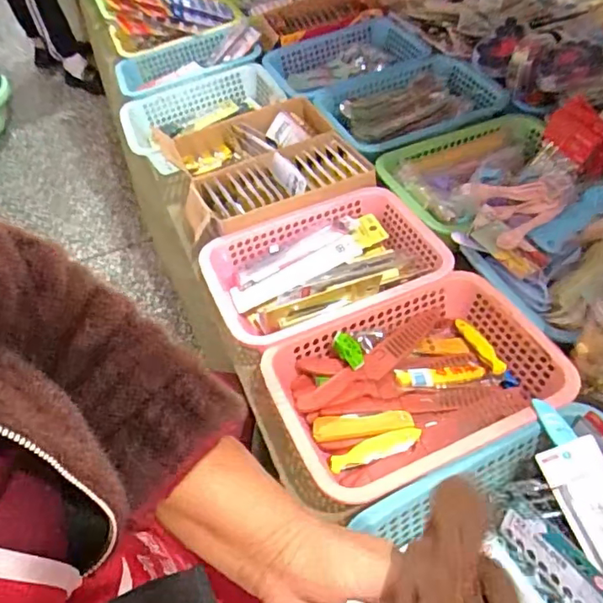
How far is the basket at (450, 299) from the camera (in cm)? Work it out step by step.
Endpoints: (302, 463), (550, 339)
Real size ~ 32.0 cm
Apparent size = sqrt((550 - 302)**2 + (463 - 339)**2) = 277 px
Focal length ~ 540 px
Distance = focal length * real size / apparent size = 540 * 32.0 / 277 = 62.4 cm
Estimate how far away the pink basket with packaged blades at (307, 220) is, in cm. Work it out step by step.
Endpoints: (215, 307), (424, 223)
Real size ~ 31.6 cm
Apparent size = sqrt((424 - 215)**2 + (307 - 223)**2) = 225 px
Distance = focal length * real size / apparent size = 540 * 31.6 / 225 = 75.8 cm
